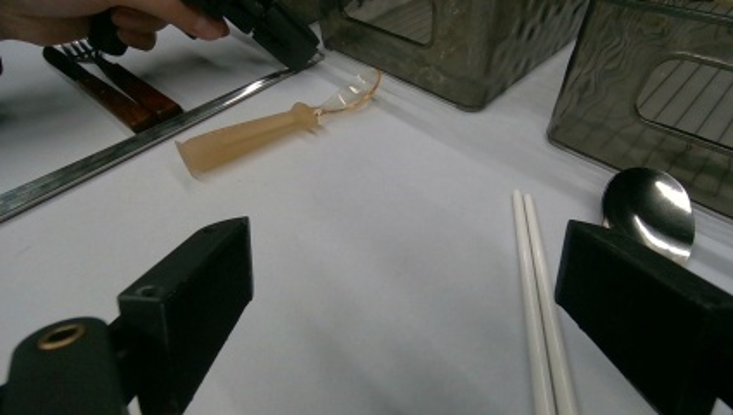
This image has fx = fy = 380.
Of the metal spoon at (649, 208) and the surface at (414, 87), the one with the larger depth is the surface at (414, 87).
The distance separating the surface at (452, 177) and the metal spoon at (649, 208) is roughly 3 inches.
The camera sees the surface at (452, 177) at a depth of 8 inches.
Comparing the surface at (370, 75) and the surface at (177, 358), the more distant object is the surface at (370, 75).
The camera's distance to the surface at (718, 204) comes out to 6 inches.
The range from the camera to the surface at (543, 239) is 6 inches.
